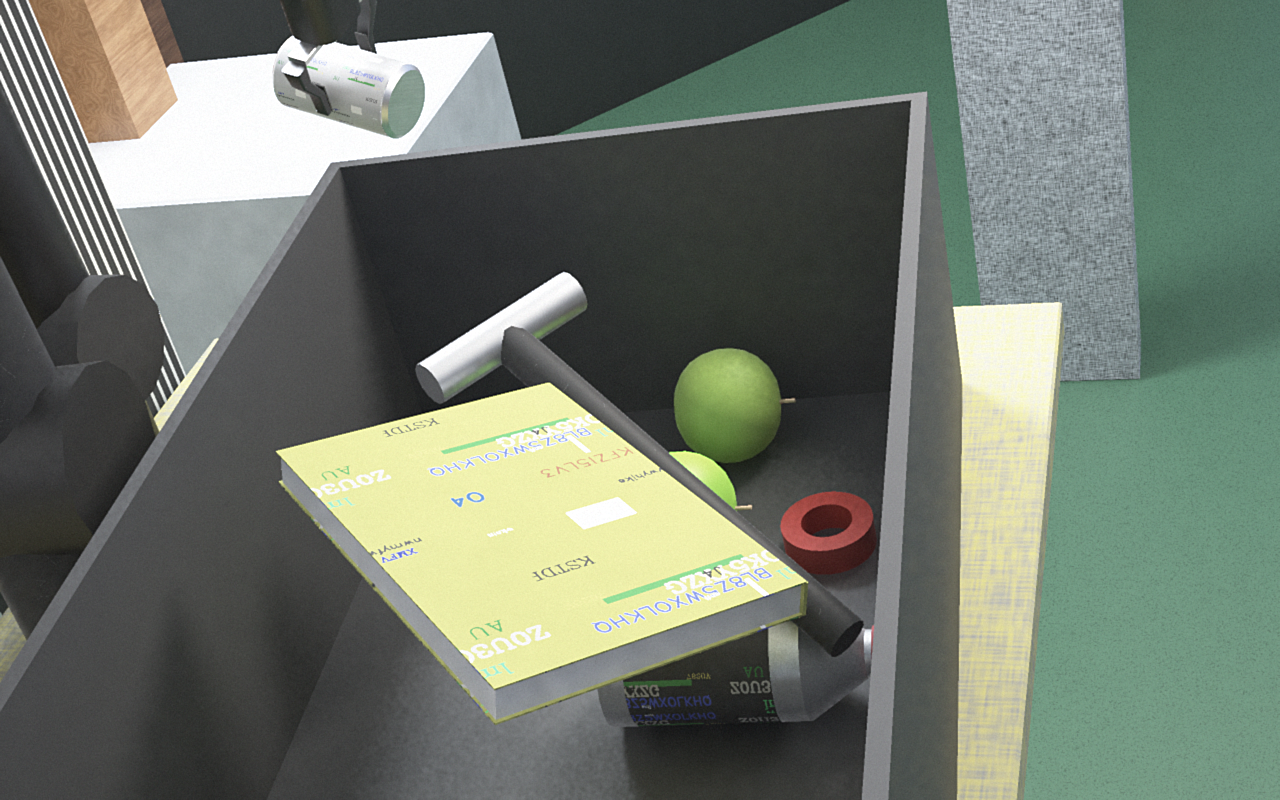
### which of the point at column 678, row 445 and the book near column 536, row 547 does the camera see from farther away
point at column 678, row 445

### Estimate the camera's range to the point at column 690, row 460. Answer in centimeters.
105.9

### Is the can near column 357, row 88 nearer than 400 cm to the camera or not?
Yes

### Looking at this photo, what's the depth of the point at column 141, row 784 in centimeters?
86.8

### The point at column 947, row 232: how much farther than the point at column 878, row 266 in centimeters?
189.0

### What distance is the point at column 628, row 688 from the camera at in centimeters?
94.1

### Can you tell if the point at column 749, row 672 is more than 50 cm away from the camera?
Yes

